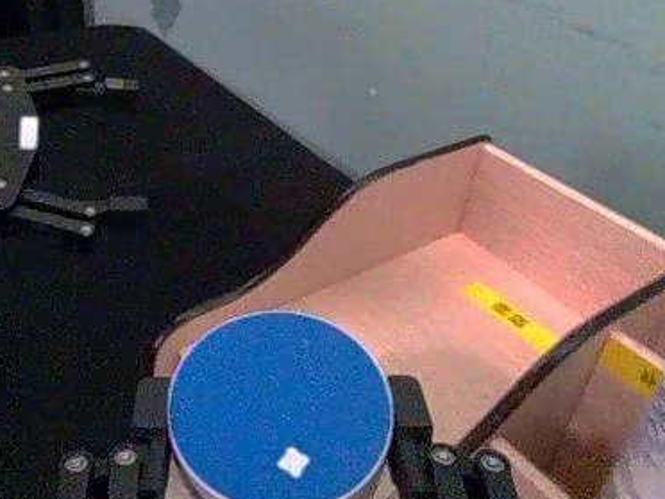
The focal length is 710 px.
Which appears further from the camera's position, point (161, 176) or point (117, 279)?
point (161, 176)

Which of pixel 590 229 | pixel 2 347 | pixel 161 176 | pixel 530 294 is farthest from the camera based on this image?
pixel 161 176

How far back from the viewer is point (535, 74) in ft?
1.39

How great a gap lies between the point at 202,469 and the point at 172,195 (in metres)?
0.41

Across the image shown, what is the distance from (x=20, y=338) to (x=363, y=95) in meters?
0.31

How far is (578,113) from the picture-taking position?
41.1 cm

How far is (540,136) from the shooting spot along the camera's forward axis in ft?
1.43

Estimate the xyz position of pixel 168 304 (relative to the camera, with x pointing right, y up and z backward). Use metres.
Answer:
(-0.102, -0.034, -0.435)

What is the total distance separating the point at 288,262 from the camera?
0.31 m

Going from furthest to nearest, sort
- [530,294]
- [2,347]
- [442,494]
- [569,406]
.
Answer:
[2,347] → [530,294] → [569,406] → [442,494]

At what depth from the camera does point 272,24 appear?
2.003 feet

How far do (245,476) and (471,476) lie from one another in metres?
0.04

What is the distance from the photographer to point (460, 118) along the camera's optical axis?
0.48 metres

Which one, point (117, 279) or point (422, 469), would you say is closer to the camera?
point (422, 469)

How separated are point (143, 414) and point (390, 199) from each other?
20.6cm

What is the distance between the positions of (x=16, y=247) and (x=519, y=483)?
0.35m

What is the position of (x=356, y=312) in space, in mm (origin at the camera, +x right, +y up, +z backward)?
(10, -28, -326)

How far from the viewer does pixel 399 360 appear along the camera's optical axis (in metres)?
0.31

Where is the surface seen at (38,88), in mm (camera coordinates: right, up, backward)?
(-149, 81, -337)

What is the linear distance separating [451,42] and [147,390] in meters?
0.37

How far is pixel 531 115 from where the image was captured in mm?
436

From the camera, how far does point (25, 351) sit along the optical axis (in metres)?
0.39

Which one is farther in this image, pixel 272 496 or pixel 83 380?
pixel 83 380
